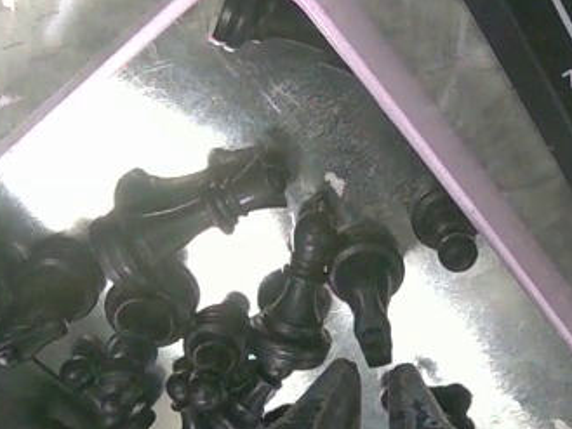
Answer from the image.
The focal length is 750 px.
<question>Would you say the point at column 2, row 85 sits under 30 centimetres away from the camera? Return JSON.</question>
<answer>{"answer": true}</answer>
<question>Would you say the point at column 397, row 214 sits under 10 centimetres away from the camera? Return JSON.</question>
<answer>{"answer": false}</answer>
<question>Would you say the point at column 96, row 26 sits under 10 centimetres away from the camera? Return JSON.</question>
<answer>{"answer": false}</answer>
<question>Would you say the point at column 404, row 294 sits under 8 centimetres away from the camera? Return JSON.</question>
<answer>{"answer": false}</answer>
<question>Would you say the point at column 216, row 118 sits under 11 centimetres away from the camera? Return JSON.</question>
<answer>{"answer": false}</answer>
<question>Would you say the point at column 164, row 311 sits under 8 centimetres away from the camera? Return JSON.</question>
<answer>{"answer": false}</answer>
